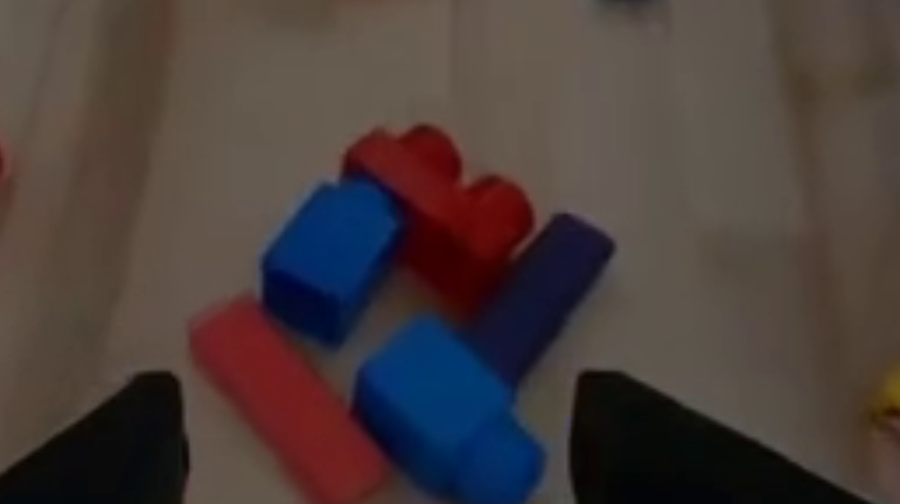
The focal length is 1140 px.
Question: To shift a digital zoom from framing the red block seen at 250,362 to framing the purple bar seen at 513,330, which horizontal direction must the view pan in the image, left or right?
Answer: right

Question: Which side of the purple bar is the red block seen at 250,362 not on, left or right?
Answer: right

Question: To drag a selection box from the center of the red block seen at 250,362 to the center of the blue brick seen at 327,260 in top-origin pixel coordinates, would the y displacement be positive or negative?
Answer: negative

